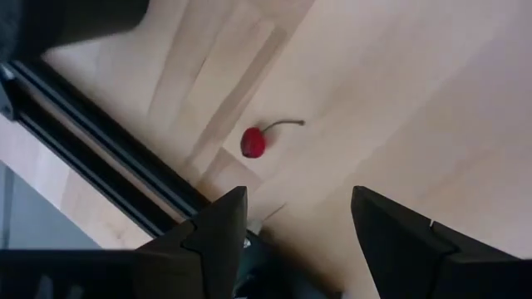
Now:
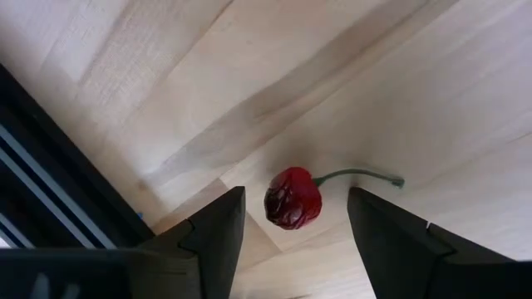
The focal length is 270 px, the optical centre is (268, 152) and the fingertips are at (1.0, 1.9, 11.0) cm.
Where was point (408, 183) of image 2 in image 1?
[306, 122]
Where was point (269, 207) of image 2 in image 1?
[242, 149]
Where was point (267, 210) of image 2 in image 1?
[241, 151]
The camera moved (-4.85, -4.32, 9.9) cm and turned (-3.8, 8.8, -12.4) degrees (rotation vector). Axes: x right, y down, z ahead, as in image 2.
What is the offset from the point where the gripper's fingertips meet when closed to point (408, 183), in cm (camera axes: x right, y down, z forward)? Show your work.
Match in image 1: (306, 122)
Lens distortion: small
Without the rotation = (306, 122) rotated by (3.8, -8.8, 12.4) degrees = (272, 109)
Parallax in x = 272 - 408 = -136 px
Pixels from centre = 272 - 268 = 4 px
Depth = (focal length * move right - pixels from centre * move ahead) / parallax = (270 * (-4.85) - 4 * 9.9) / (-136) = (-1309.5 - 39.6) / (-136) = -1349.1 / (-136) = 9.9 cm
Right of the camera = (x - centre x) * depth / focal length = (408 - 268) * 9.9 / 270 = 5.1 cm
Down from the camera = (y - centre y) * depth / focal length = (183 - 152) * 9.9 / 270 = 1.1 cm
Offset = (right, down, depth) - fingertips = (5.1, 1.1, 9.9) - (1.0, 1.9, 11.0) = (4.1, -0.8, -1.1) cm
If I closed now, would that point be between the fingertips? maybe
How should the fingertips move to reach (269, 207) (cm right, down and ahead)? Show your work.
Match in image 1: (242, 149)
Lens distortion: small
Without the rotation = (242, 149) rotated by (3.8, -8.8, 12.4) degrees = (203, 121)
Parallax in y = 121 - 207 = -86 px
Pixels from centre = 121 - 152 = -31 px
Depth = (focal length * move down - pixels from centre * move ahead) / parallax = (270 * (-4.32) - (-31) * 9.9) / (-86) = (-1166.4 - (-306.9)) / (-86) = -859.5 / (-86) = 10.0 cm
Right of the camera = (x - centre x) * depth / focal length = (269 - 268) * 10.0 / 270 = 0.0 cm
Down from the camera = (y - centre y) * depth / focal length = (207 - 152) * 10.0 / 270 = 2.0 cm
Offset = (right, down, depth) - fingertips = (0.0, 2.0, 10.0) - (1.0, 1.9, 11.0) = (-1.0, 0.1, -1.0) cm
If I closed now, would that point be between the fingertips? yes
